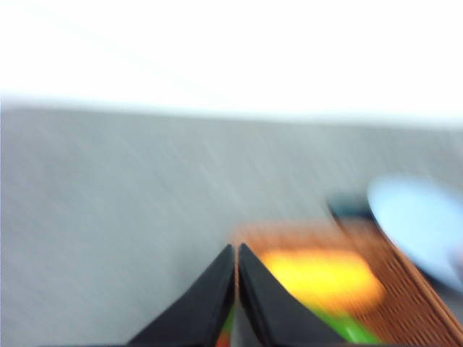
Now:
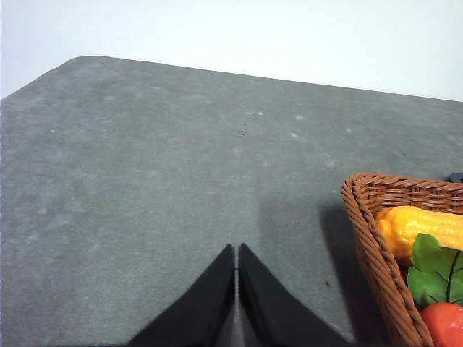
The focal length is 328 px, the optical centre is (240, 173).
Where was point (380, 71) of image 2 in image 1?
[291, 102]
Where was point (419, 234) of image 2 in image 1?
hidden
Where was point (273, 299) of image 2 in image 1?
on the gripper
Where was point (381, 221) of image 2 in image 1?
hidden
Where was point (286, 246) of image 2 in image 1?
hidden
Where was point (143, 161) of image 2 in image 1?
[71, 231]
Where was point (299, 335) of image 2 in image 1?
on the gripper
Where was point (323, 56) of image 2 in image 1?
[240, 93]
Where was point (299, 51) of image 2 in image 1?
[219, 90]
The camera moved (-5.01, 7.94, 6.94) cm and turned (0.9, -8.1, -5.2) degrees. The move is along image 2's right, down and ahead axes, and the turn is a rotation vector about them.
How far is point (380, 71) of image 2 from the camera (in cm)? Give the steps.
Same point in image 1: (291, 102)
Lens distortion: small
Without the rotation = (291, 102) rotated by (-0.9, 8.1, 5.2) degrees = (346, 112)
Shift in y = 112 - 71 = 41 px
Pixels from centre = 112 - 173 = -61 px
Depth = (focal length × move down - pixels from centre × move ahead) / shift = (328 × 7.94 - (-61) × 6.94) / 41 = (2604.32 - (-423.34)) / 41 = 3027.66 / 41 = 73.8 cm
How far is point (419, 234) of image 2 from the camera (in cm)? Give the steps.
Same point in image 1: hidden, so can't triangulate
Estimated depth ≈ 22.5 cm
